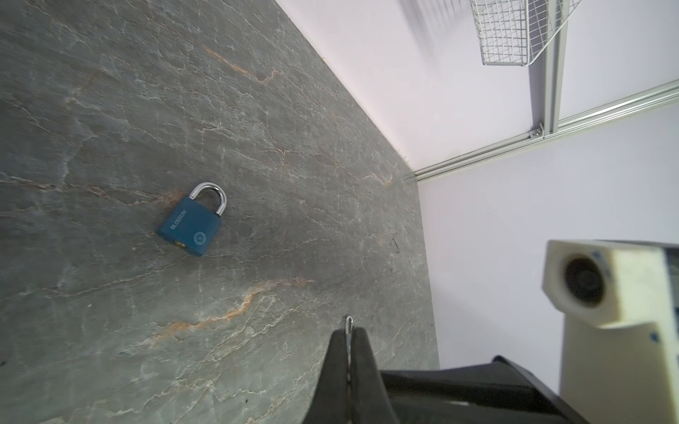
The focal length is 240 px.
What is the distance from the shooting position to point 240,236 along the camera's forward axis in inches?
9.84

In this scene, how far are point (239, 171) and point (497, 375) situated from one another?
0.884 ft

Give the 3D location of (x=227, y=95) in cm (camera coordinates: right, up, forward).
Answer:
(-13.4, 12.3, 27.6)

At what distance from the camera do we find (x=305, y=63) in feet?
1.397

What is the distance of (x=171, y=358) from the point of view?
181mm

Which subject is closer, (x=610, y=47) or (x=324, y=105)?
(x=324, y=105)

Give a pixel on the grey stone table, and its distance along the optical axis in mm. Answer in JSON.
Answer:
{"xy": [110, 110], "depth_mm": 185}

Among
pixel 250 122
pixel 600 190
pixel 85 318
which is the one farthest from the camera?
pixel 600 190

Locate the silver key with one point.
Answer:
(349, 322)

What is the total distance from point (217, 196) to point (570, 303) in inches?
10.65

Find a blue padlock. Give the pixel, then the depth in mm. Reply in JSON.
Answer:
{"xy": [193, 223], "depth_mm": 202}

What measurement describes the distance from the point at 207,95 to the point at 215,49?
0.209 ft

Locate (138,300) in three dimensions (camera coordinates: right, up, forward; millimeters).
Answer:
(-150, -62, 173)

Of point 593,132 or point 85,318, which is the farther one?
point 593,132

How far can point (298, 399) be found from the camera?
0.262 meters

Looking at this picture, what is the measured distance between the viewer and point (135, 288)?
0.174 meters

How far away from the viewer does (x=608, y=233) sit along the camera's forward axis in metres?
0.569

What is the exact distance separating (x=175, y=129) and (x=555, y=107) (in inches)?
31.36

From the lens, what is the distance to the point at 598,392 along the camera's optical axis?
107 millimetres

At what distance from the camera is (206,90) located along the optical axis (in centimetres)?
25.5
